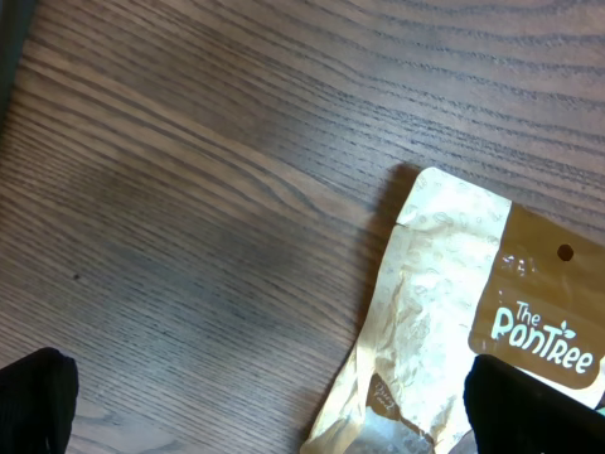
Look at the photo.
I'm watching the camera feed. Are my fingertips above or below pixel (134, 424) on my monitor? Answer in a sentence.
In the image, the fingertips are above pixel (134, 424).
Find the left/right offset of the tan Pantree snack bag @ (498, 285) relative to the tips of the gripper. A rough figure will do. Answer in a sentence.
The left/right displacement of the tan Pantree snack bag relative to the tool tip is 10 cm to the right.
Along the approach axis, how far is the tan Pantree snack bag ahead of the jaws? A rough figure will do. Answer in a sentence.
Along where the gripper points, the separation between its tips and the tan Pantree snack bag is 7 cm.
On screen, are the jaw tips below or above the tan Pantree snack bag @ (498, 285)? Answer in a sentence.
In the photo, the jaw tips are below the tan Pantree snack bag @ (498, 285).
